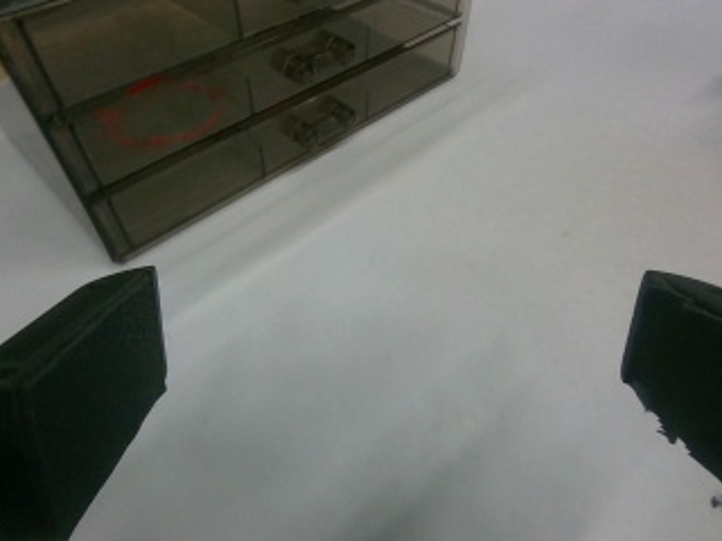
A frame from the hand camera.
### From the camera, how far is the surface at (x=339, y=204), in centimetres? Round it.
about 24 cm

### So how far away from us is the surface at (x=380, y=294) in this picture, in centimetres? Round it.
about 21 cm

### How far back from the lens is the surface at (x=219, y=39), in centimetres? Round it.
about 19 cm

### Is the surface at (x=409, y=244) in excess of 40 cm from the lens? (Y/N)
N

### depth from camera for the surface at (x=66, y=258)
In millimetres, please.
about 213 mm

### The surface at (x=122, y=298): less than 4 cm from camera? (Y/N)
N

